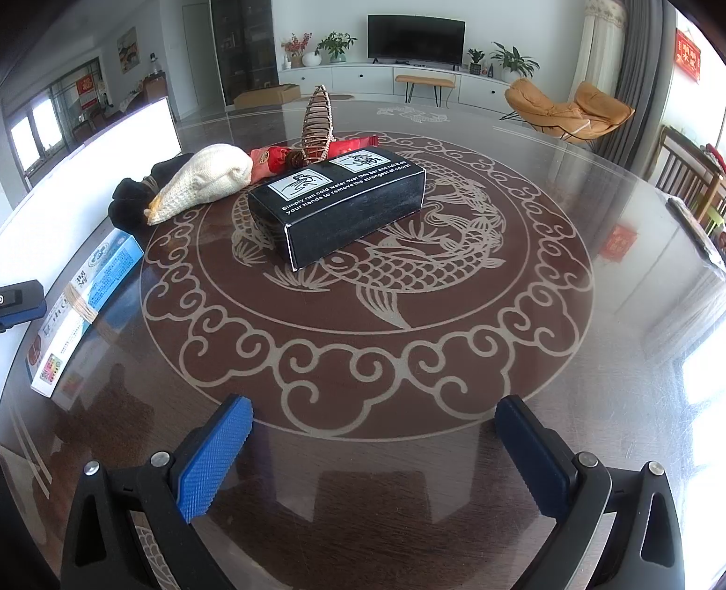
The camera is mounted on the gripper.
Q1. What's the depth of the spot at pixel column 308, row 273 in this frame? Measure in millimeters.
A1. 157 millimeters

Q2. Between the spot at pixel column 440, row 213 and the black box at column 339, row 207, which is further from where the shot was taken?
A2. the spot at pixel column 440, row 213

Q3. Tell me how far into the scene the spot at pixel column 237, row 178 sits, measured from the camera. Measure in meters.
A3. 0.207 meters

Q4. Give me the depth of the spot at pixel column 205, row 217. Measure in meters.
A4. 0.205 meters

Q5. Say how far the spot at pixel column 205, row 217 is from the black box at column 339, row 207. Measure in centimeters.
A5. 13.0 centimeters

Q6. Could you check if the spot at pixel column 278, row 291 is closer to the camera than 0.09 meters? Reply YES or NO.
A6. NO

